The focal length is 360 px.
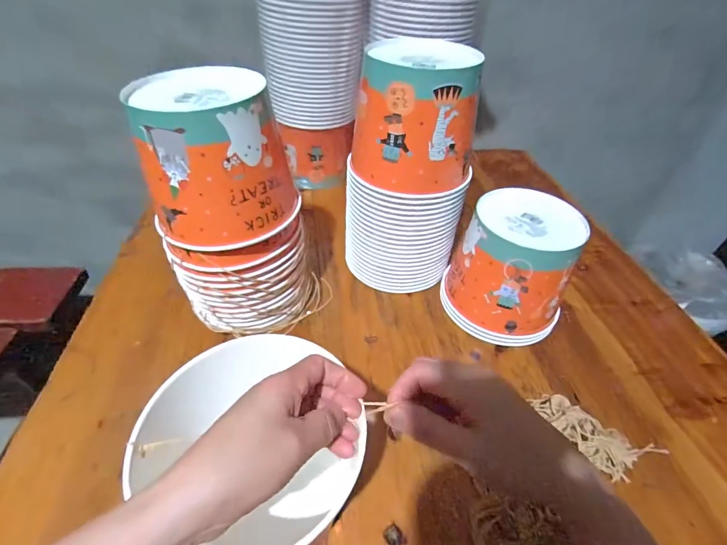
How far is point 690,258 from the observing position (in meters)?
1.090

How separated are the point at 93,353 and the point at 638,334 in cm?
72.9

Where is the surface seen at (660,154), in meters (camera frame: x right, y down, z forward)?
(0.887, -0.352, 1.083)

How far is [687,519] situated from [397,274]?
40.0 centimetres

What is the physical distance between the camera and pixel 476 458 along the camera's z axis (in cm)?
22.9

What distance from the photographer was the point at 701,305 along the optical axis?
1056mm

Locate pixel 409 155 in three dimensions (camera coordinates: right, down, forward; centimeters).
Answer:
(5.1, -13.1, 40.7)

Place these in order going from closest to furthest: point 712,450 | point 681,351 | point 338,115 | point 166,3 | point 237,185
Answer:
point 237,185 < point 712,450 < point 681,351 < point 338,115 < point 166,3

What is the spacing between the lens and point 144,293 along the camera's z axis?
52.6 centimetres

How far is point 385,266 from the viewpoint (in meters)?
0.542

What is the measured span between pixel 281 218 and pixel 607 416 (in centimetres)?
43.6

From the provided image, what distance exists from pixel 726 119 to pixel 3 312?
5.663 ft

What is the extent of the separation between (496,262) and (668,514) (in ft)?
0.964

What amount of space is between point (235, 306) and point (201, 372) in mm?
157

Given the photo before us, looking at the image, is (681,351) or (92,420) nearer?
(92,420)

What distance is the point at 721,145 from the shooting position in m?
0.948

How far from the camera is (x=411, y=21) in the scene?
22.13 inches

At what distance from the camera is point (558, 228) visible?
43.7 centimetres

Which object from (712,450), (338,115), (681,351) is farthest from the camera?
(338,115)

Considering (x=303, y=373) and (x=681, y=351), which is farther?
(x=681, y=351)

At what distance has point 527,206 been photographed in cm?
46.6

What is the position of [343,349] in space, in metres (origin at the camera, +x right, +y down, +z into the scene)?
(-0.026, 0.100, 0.468)

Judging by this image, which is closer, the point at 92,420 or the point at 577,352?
the point at 92,420
